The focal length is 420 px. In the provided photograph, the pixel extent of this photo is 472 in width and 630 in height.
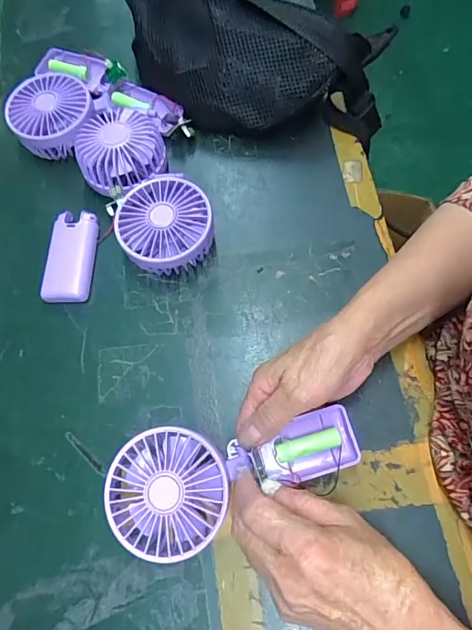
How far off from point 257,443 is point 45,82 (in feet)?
1.397

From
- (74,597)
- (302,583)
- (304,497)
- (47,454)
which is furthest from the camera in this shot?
(47,454)

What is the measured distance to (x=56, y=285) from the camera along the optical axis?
0.388 m

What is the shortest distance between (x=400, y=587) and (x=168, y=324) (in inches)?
10.14

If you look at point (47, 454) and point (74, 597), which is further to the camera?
point (47, 454)

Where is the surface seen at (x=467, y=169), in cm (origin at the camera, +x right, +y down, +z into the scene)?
(81.1, -50.8, 146.8)

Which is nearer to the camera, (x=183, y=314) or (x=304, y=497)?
(x=304, y=497)

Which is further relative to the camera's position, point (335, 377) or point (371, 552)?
point (335, 377)

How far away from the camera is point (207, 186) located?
17.35 inches

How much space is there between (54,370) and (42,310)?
0.208 feet

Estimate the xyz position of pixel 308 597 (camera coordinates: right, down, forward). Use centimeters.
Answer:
(3.9, 15.2, 22.6)

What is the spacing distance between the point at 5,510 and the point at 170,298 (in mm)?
216

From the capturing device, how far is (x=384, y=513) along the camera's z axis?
1.039 feet

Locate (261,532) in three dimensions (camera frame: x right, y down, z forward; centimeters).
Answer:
(1.5, 12.6, 24.5)

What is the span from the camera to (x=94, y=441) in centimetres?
35.1

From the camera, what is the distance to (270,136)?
44.1 cm

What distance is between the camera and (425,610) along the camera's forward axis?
228mm

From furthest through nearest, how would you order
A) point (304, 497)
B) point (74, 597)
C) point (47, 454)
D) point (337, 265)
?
point (337, 265) → point (47, 454) → point (74, 597) → point (304, 497)

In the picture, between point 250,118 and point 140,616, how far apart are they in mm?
447

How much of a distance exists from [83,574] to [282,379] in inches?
8.36

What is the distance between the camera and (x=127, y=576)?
31.4 centimetres

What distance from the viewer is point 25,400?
36.4 cm

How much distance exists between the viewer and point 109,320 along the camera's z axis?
0.392 meters
